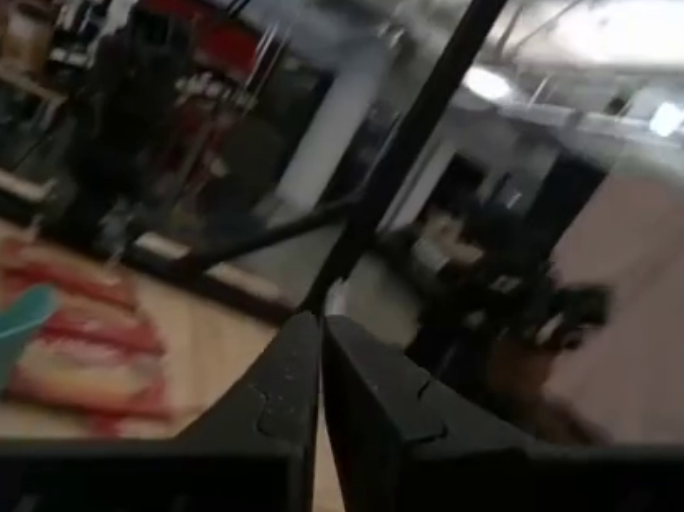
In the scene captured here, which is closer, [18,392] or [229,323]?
[18,392]

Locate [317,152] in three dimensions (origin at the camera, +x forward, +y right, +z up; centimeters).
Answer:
(464.3, -22.8, 90.3)

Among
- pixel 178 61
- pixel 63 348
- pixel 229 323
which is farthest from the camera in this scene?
pixel 229 323

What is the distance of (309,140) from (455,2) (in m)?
1.548

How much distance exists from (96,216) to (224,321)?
8.84 inches

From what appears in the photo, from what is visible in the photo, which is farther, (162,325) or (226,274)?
(226,274)

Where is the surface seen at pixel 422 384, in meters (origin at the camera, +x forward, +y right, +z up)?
(0.075, 0.011, -0.018)

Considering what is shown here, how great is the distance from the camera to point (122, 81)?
49.5 cm

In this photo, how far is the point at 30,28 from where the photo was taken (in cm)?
255.5

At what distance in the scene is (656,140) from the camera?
13.950 feet

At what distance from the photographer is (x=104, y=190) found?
2.192 feet

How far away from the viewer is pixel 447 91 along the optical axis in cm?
78.0

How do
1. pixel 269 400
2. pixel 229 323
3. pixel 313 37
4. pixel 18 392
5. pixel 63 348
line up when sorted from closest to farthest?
pixel 269 400 → pixel 18 392 → pixel 63 348 → pixel 229 323 → pixel 313 37

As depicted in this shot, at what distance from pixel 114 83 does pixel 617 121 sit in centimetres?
467.5

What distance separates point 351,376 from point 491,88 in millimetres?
5319

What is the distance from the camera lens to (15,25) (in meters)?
2.529

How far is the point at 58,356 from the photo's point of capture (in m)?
0.453

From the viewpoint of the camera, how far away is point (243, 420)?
6.3cm

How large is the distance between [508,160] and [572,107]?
646 mm

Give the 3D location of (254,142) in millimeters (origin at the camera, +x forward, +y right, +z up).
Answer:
(3736, -628, 808)

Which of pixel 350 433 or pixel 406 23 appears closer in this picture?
pixel 350 433

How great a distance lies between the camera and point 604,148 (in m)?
4.509
